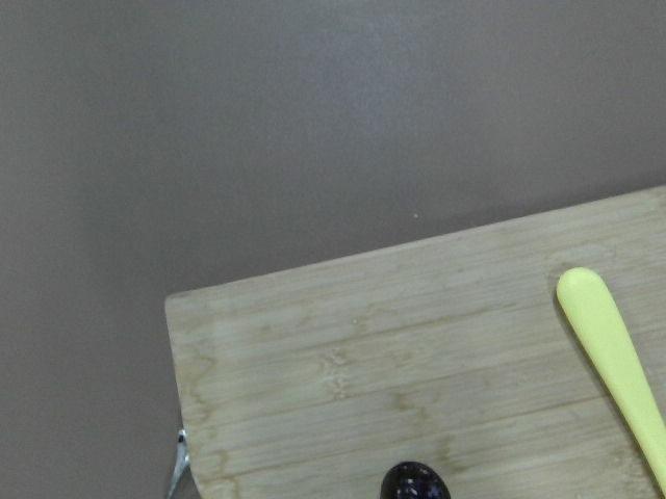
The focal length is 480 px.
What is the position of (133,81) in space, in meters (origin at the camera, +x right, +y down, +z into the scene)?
(-0.098, -0.081, 0.235)

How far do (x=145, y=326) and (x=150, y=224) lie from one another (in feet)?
0.147

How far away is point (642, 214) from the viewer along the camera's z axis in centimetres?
19.1

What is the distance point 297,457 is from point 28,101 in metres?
0.210

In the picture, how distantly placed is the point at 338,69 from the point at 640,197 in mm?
142

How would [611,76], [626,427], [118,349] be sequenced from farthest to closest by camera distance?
[611,76] > [118,349] > [626,427]

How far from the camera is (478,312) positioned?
18.5 centimetres

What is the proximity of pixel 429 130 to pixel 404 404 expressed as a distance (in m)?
0.119

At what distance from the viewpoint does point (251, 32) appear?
23.9cm

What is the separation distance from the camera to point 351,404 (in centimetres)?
18.0

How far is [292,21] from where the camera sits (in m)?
0.239

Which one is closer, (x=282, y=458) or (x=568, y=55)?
(x=282, y=458)

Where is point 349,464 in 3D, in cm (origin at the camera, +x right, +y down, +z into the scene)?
(0.5, 7.9, 17.6)

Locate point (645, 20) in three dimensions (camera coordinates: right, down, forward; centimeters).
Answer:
(15.1, -11.0, 23.1)

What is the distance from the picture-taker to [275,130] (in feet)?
0.726

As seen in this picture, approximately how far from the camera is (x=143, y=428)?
0.630 ft

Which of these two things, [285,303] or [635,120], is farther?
[635,120]

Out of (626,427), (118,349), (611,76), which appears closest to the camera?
(626,427)

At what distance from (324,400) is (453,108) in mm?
140

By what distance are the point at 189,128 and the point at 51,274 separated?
0.090m

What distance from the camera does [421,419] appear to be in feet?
0.586

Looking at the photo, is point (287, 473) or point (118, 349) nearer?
point (287, 473)

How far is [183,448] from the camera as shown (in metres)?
0.182
